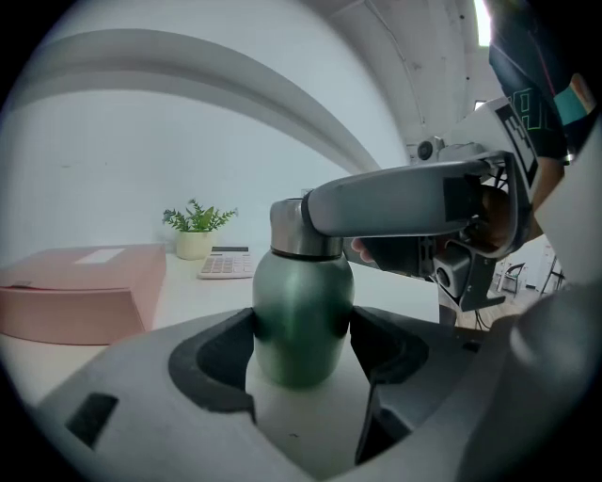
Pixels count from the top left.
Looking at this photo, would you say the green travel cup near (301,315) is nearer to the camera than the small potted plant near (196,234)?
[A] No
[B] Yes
B

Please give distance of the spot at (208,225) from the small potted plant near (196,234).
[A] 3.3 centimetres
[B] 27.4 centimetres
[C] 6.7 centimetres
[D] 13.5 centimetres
C

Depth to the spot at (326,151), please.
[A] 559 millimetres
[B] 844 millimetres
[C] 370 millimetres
B

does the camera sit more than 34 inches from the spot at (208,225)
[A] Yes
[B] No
B

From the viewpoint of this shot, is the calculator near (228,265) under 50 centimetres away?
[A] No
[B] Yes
B

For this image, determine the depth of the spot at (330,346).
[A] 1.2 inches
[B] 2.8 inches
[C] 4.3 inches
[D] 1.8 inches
B

